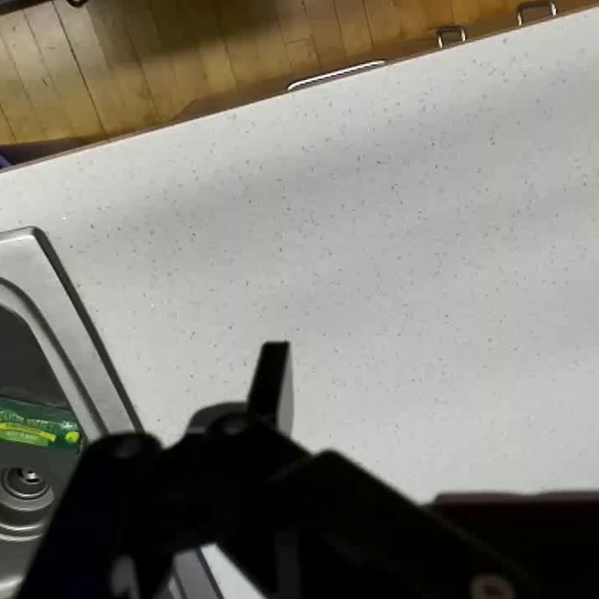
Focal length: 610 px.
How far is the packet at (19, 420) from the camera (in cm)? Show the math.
Actual size ≈ 4.5 cm
Endpoints: (15, 442), (23, 401)
Size in the image = √((23 − 15)² + (442 − 401)²) = 42 px
Distance from the camera = focal length × actual size / size in the image = 610 × 4.5 / 42 = 65.4 cm
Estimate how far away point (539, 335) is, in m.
0.562
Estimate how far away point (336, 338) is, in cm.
53.6
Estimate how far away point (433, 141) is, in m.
0.479
